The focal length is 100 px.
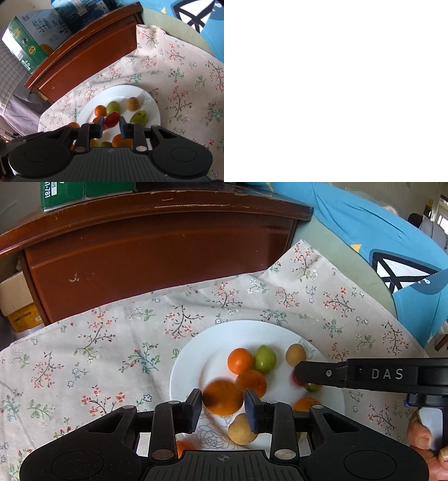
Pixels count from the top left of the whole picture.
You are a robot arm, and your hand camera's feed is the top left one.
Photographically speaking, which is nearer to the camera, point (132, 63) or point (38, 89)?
point (132, 63)

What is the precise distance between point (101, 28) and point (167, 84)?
22.5 cm

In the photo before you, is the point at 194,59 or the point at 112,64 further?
the point at 112,64

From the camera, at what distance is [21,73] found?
0.490 meters

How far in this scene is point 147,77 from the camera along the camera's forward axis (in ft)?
0.820

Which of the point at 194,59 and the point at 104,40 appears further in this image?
the point at 104,40

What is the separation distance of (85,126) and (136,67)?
0.817 ft

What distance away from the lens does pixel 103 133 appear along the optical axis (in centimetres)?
21.9

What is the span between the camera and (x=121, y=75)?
1.024 feet

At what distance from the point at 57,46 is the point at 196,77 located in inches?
16.90

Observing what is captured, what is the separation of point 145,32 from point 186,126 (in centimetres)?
23.9

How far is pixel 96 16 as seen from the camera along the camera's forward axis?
0.385 m

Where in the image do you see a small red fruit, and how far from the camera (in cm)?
[112, 119], 14.1 cm

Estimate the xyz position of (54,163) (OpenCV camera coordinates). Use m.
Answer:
(-0.029, 0.036, 0.040)

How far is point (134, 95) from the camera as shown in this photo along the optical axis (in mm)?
231

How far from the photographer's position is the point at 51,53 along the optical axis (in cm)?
27.3

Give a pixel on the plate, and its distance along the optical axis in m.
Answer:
(152, 106), 0.190 m

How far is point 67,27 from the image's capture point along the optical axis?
17.57 inches

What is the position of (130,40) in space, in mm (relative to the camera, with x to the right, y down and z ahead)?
(64, -173, 301)
